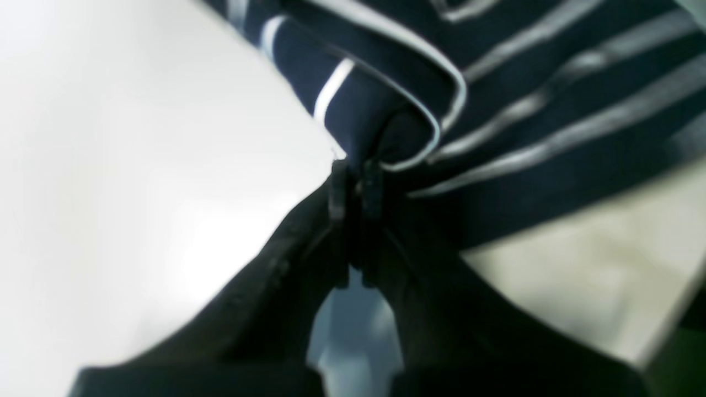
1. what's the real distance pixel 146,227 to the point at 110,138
Roughly 4.1 centimetres.
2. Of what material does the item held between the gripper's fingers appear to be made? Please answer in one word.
Fabric
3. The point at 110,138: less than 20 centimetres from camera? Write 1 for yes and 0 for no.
1
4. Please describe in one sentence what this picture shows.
The picture is a blurry close-up of a black gripper holding dark navy material with white stripes above a pale surface.
